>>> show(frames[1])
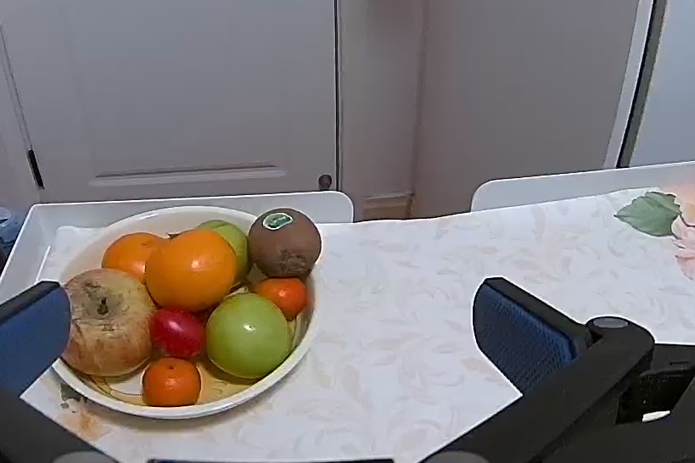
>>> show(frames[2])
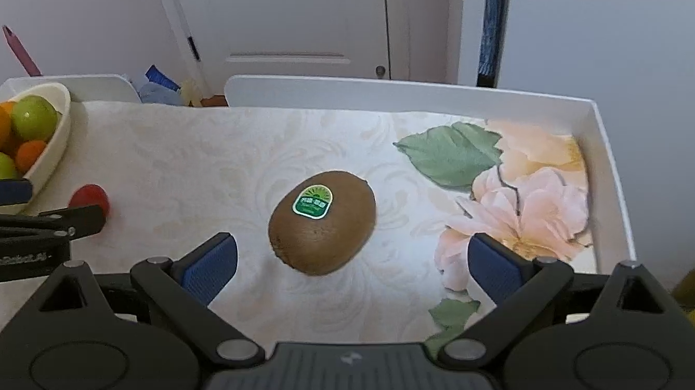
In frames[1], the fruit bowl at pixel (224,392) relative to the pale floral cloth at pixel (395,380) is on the left.
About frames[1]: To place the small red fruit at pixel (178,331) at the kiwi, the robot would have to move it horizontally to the right in the image.
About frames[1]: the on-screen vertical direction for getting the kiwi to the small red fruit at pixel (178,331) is down
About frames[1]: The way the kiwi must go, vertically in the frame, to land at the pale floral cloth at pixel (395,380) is down.
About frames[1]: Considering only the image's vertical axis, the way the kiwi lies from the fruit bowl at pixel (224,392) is up.
